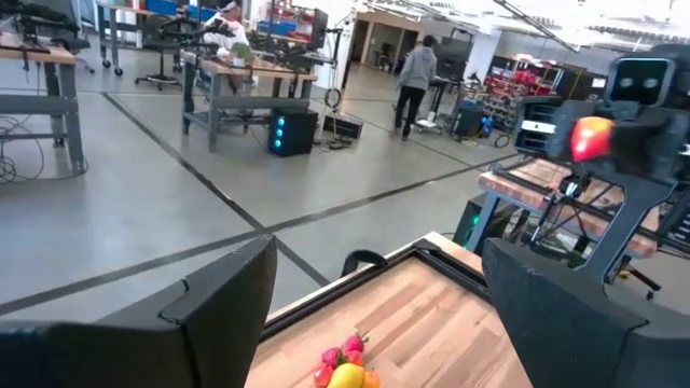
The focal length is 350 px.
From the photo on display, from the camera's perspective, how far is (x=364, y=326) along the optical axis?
2.206ft

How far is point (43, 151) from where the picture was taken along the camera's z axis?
9.053 feet

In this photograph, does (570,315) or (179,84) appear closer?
(570,315)

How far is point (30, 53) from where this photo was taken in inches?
78.66

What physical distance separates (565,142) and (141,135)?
3.93 meters

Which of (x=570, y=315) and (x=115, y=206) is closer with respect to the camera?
(x=570, y=315)

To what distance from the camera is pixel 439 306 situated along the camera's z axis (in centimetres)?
77.3

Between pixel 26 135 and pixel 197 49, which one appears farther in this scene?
pixel 197 49

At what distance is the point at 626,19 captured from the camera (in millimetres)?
4639

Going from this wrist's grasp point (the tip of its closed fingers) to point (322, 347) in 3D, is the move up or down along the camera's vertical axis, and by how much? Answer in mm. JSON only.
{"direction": "down", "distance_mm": 244}

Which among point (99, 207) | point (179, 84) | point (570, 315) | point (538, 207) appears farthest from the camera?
point (179, 84)

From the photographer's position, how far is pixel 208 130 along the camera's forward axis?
11.538 feet

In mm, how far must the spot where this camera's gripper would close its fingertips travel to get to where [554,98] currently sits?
347

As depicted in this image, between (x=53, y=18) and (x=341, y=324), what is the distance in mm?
3160

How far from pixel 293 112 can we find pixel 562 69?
13.059 ft

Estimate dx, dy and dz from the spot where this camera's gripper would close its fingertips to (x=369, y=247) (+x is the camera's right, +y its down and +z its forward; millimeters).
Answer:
(153, 352, 2464)

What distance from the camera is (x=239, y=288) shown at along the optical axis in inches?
3.11

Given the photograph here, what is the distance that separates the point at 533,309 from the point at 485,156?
224.59 inches

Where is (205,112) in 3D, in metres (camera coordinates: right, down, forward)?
(-1.551, -0.923, 3.806)

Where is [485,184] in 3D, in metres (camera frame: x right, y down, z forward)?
(0.717, -0.063, 1.803)

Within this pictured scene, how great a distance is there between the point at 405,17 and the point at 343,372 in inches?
235.58

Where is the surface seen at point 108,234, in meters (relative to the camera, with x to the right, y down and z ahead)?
(-1.432, 0.225, 2.073)

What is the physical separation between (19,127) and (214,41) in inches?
68.48

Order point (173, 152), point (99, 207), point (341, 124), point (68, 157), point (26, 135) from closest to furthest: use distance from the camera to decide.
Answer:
point (99, 207) → point (26, 135) → point (68, 157) → point (173, 152) → point (341, 124)

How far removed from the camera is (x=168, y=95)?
4838mm

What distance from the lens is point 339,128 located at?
477.0cm

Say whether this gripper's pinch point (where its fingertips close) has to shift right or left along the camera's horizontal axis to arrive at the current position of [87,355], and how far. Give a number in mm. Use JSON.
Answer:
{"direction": "left", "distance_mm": 40}
